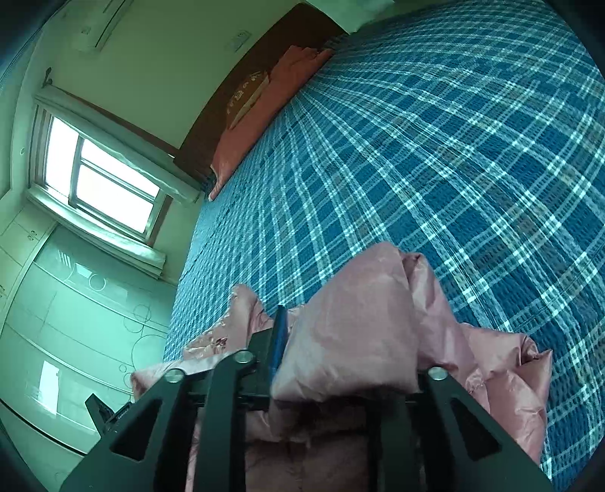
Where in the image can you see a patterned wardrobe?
(76, 303)

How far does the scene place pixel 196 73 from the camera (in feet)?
3.66

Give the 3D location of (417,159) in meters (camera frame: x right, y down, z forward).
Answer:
(0.108, -0.092, 0.195)

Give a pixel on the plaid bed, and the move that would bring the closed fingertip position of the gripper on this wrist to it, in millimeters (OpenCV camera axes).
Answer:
(454, 151), offset (130, -127, 32)

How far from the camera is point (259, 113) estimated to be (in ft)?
3.17

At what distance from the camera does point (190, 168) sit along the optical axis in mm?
1522

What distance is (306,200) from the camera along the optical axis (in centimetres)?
32.8

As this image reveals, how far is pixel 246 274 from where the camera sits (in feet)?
1.25

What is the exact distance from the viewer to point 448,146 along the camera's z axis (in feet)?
0.55

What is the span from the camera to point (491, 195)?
4.85 inches

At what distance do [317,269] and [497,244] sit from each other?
17.4cm

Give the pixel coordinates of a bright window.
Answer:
(102, 182)

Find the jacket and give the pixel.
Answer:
(352, 326)

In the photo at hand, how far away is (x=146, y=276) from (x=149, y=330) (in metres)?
0.61

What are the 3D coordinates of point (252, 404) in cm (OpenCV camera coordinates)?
(-1.8, 5.0, 6.5)

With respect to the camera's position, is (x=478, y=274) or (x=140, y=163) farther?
(x=140, y=163)

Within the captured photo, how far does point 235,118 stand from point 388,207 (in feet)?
3.85

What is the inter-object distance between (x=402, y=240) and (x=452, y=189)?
0.06 m

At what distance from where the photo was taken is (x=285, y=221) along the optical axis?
1.159ft

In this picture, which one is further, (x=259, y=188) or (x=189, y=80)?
(x=189, y=80)

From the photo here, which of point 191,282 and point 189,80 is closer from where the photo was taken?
point 191,282
